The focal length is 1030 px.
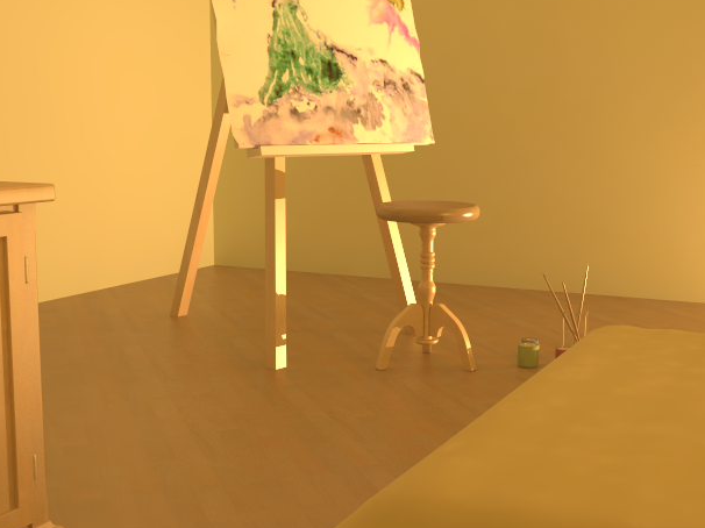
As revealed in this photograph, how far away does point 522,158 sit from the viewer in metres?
5.01

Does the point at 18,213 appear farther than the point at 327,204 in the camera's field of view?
No

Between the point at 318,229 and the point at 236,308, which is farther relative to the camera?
the point at 318,229

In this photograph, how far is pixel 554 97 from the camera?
4.90m

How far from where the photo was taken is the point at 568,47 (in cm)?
484

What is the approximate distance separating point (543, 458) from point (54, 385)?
92.5 inches

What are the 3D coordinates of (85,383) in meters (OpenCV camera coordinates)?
(-0.83, 0.37, 3.31)

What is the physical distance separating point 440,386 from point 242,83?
118 cm

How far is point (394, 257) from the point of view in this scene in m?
3.98

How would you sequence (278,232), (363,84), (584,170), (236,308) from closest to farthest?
(278,232), (363,84), (236,308), (584,170)

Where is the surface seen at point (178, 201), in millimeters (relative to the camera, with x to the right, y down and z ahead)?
(-923, -332, 5591)

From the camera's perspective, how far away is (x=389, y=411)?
9.76 feet

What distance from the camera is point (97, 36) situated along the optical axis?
16.2 ft

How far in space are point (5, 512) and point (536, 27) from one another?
12.4 ft

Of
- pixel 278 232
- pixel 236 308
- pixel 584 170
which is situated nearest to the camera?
pixel 278 232

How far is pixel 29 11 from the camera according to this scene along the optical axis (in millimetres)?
4569

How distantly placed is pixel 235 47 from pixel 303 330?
1209 millimetres

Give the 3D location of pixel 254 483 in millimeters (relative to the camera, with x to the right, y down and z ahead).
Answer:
(-225, 505, 2400)

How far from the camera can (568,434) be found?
4.41 ft

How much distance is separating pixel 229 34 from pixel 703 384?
2245mm

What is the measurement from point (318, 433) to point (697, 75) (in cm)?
279

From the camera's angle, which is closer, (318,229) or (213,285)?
(213,285)

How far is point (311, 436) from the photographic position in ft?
9.00
